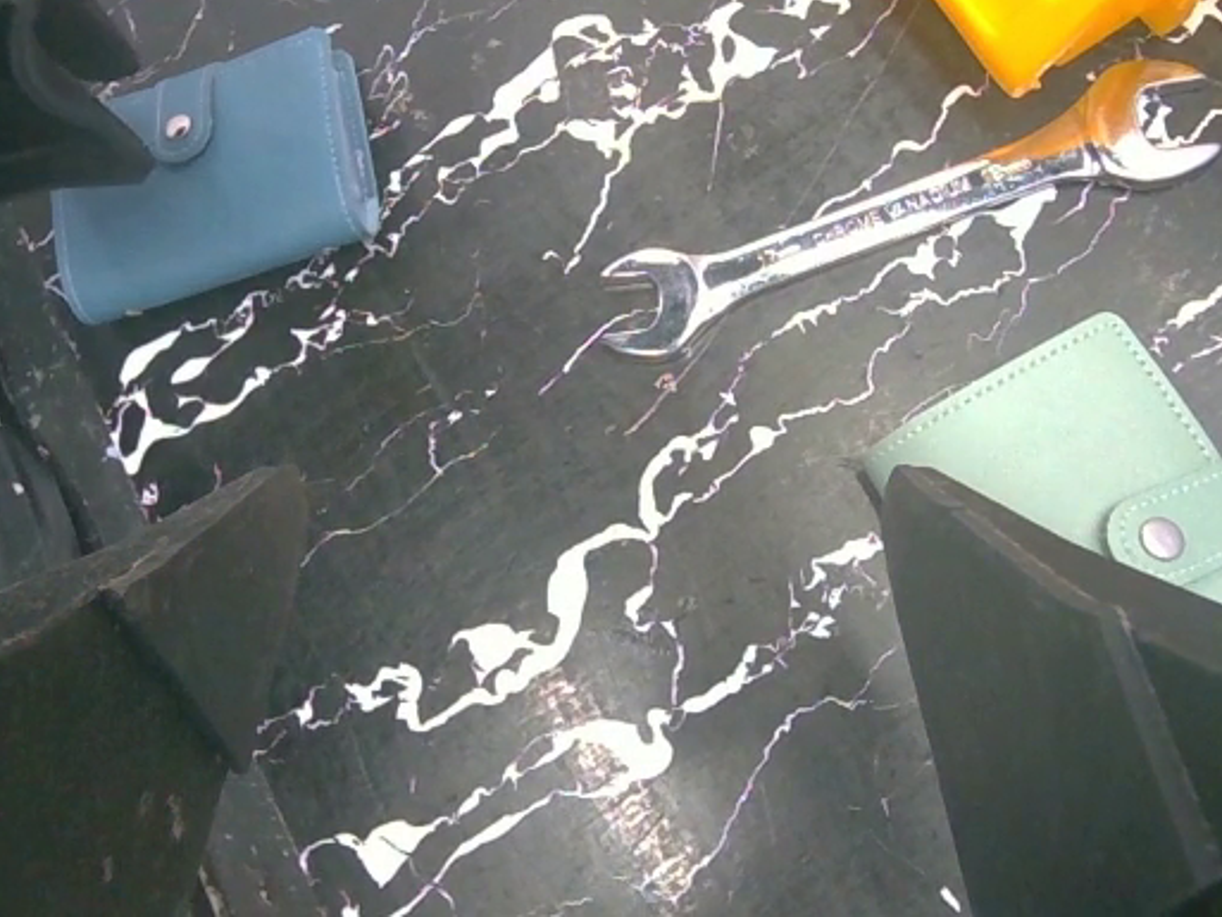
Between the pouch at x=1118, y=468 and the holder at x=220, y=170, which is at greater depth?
The holder
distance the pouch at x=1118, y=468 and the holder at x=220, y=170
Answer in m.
0.273 metres
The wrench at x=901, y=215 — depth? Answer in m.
0.300 metres
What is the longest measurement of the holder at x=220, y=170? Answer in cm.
10.7 centimetres
